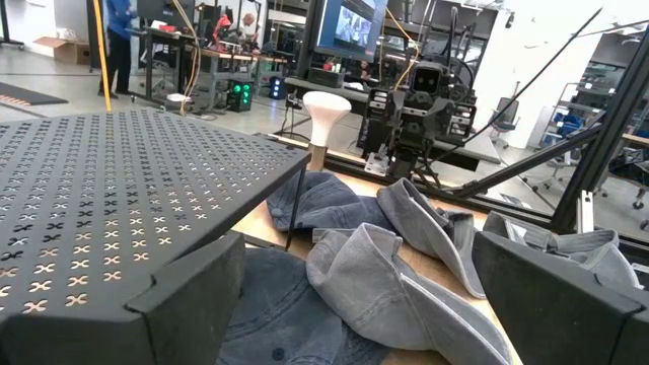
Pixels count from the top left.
**Question:** Give me the depth of point x=189, y=148. (Unit: cm) Round it. Spell it out.
**Answer:** Thirty-two centimetres.

**Question:** How far back is point x=271, y=201 relative to point x=459, y=278, as seen by the camera in cm? Round it. Spell it out.
**Answer:** Ten centimetres.

**Question:** Let me know whether point x=318, y=149 is farther from the camera than 200 centimetres. Yes or no?
**Answer:** No.

**Question:** Length of the straight line joining point x=459, y=278 and point x=349, y=177 in cm? Round it. Spell it out.
**Answer:** Thirty-nine centimetres.

**Question:** depth from camera for point x=349, y=177
(Unit: cm) Round it. Spell it out.
**Answer:** Seventy-seven centimetres.

**Question:** Tell me the distance from the viewpoint to point x=429, y=86. (Unit: cm) Round it. Spell it out.
**Answer:** Fifty-eight centimetres.

